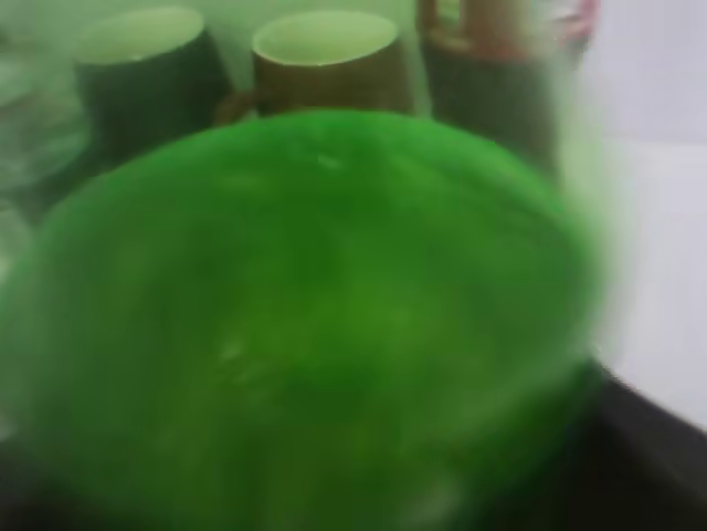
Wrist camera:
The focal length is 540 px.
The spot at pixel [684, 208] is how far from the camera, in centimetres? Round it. ~33 cm
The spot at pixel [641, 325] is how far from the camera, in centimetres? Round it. ~27 cm
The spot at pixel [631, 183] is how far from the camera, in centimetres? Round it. ~35 cm
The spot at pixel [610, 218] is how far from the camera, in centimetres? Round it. ~33 cm
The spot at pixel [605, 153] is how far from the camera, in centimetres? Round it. ~38 cm
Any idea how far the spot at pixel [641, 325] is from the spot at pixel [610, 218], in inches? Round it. ~3 in
